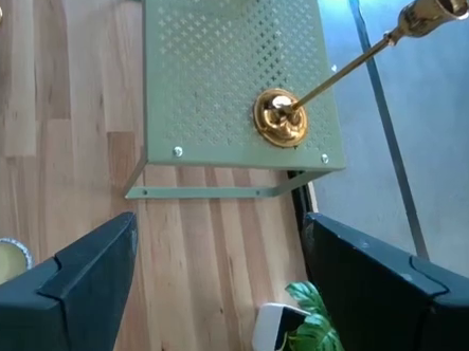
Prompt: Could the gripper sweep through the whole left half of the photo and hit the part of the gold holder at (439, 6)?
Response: no

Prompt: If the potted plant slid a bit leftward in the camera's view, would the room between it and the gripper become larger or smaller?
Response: smaller

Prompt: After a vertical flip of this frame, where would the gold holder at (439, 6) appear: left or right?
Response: right

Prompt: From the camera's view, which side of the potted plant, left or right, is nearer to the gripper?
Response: left

